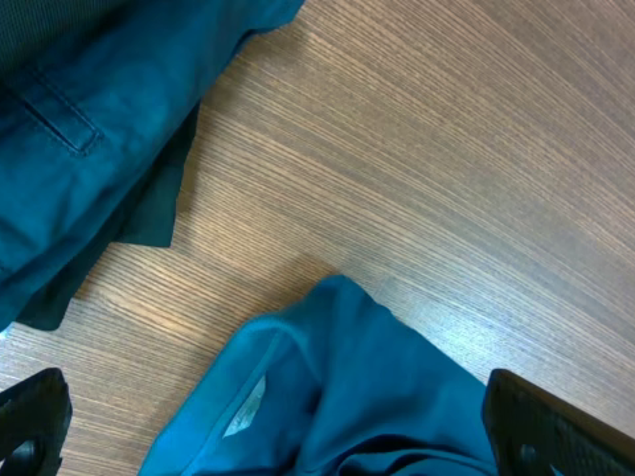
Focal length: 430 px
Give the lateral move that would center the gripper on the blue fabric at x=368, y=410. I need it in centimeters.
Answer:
right: 5.2 centimeters
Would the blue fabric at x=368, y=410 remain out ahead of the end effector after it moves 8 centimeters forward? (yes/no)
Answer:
yes
